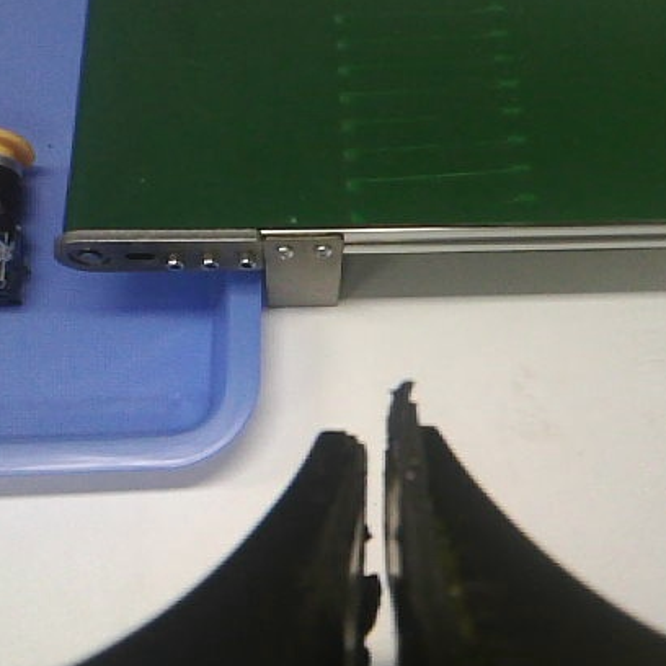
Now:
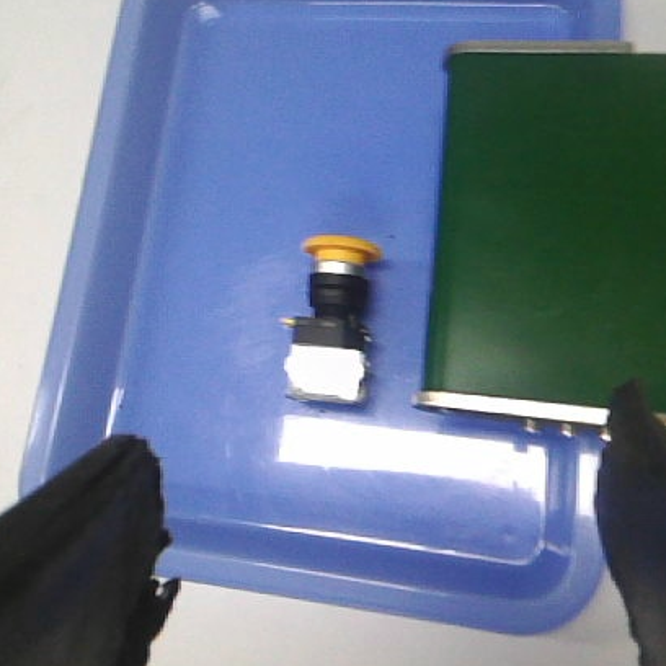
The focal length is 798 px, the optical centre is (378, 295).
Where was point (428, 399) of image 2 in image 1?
[72, 237]
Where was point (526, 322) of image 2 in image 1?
[170, 165]
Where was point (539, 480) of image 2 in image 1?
[208, 348]
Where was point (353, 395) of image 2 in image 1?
[0, 279]
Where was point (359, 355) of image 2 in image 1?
[8, 238]
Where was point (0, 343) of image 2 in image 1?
out of view
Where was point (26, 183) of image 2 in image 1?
out of view
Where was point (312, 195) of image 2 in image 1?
out of view
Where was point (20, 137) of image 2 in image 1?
out of view
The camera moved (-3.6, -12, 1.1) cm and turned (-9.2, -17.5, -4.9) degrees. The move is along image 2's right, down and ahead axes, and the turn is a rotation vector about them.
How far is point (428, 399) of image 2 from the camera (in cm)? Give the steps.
In image 1: (72, 237)
Lens distortion: small
Corrected for the turn = (72, 237) rotated by (9.2, 17.5, 4.9) degrees = (336, 98)
Disparity in y = 98 - 399 = -301 px
Pixels from centre = 98 - 295 = -197 px
Depth = (focal length * move down - pixels from centre * move ahead) / disparity = (798 * (-12) - (-197) * 1.1) / (-301) = (-9576 - (-216.7)) / (-301) = -9359.3 / (-301) = 31.1 cm
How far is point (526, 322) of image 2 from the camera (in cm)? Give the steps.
In image 1: (170, 165)
Lens distortion: small
Corrected for the turn = (170, 165) rotated by (9.2, 17.5, 4.9) degrees = (433, 27)
Disparity in y = 27 - 322 = -295 px
Pixels from centre = 27 - 295 = -268 px
Depth = (focal length * move down - pixels from centre * move ahead) / disparity = (798 * (-12) - (-268) * 1.1) / (-295) = (-9576 - (-294.8)) / (-295) = -9281.2 / (-295) = 31.5 cm
